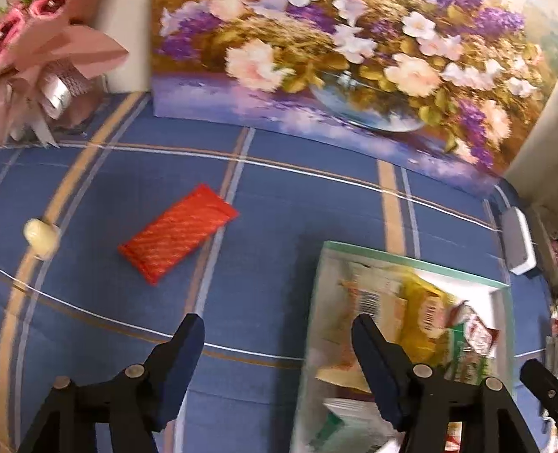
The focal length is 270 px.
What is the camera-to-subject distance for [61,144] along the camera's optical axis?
316 millimetres

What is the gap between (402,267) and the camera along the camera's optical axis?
26.7 cm

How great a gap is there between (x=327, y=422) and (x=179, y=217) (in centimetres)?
24.3

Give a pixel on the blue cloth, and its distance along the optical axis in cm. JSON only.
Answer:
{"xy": [277, 195], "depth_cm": 31.4}

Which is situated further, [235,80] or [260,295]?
[235,80]

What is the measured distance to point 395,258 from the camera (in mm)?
263

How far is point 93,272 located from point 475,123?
1.761ft

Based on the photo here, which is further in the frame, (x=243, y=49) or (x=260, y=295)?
(x=243, y=49)

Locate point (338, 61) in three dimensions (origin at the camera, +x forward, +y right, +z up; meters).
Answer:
(0.284, 0.075, 0.210)

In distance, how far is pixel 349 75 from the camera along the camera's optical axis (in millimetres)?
296

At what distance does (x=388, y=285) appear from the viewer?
24.9 cm

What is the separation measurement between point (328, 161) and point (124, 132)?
30.7 cm

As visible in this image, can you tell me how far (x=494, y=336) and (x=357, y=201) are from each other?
0.835 feet

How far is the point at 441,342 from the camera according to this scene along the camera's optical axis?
20.8 cm

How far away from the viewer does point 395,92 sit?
0.301 meters

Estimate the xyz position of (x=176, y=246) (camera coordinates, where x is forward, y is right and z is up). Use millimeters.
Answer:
(252, -102, -18)

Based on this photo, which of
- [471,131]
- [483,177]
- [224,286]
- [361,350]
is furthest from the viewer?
[483,177]

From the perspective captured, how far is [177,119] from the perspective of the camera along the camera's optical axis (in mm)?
366
